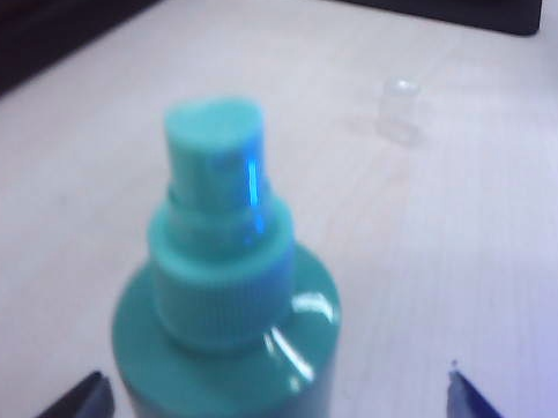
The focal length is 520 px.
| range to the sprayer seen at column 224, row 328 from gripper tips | 17 millimeters. |
